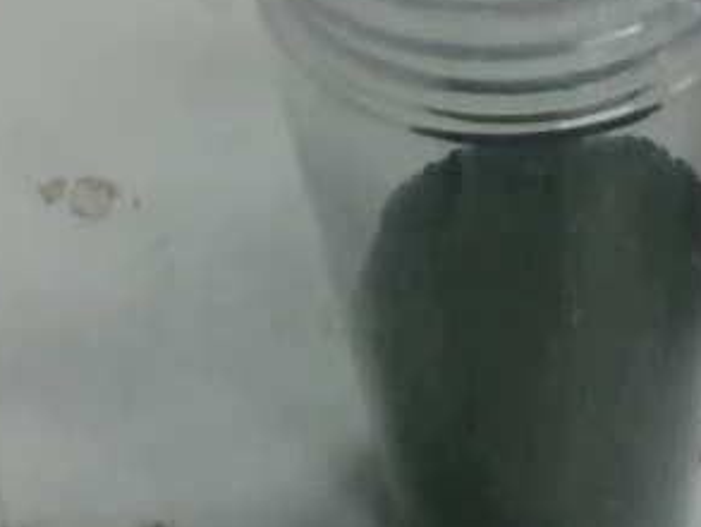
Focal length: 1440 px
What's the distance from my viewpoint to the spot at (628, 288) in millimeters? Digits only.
195
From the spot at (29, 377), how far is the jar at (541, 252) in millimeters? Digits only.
191
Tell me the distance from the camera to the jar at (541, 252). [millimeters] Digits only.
183
